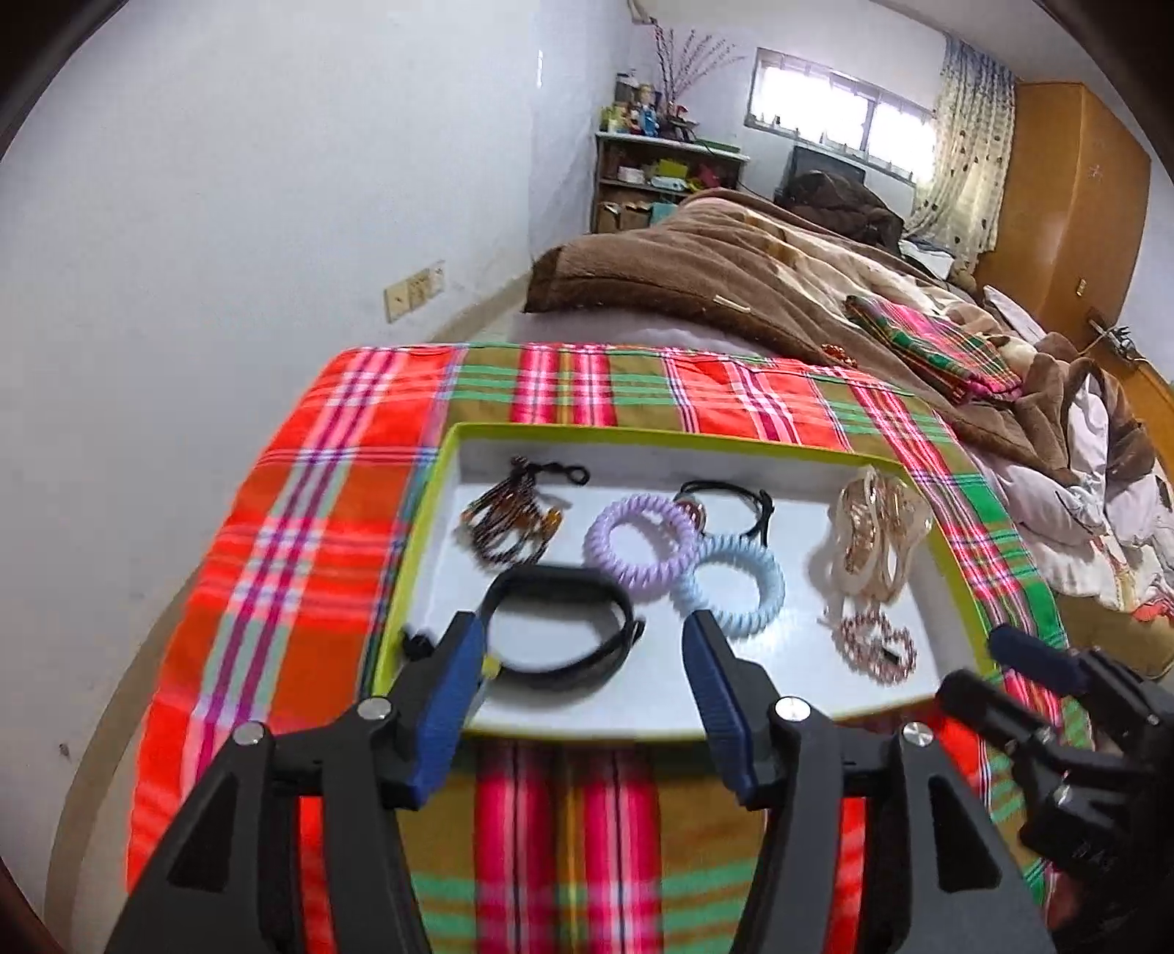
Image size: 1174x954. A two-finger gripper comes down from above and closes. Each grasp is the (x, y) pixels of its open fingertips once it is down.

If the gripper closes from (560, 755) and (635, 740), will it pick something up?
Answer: No

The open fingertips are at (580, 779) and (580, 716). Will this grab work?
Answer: Yes

